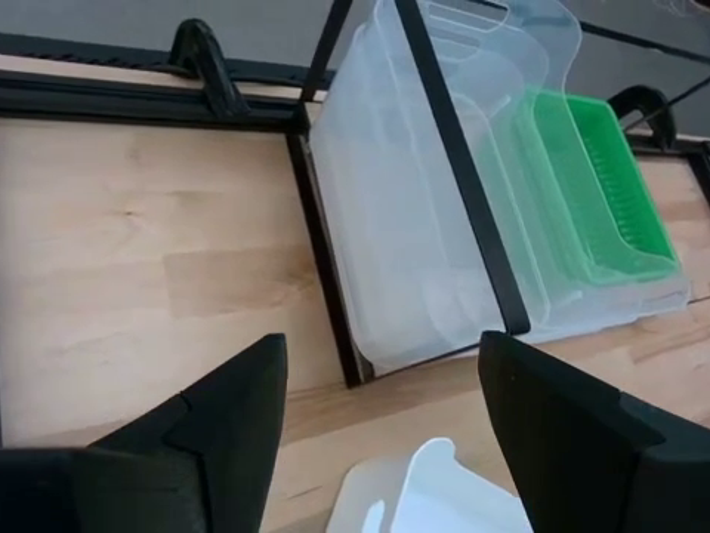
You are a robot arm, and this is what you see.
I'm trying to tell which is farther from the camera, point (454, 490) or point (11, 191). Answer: point (454, 490)
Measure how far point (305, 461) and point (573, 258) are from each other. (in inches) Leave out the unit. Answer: 8.3
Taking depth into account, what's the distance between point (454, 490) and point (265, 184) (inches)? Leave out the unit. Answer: 9.9
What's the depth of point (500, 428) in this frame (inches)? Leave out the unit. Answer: 3.7
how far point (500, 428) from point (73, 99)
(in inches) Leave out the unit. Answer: 12.3
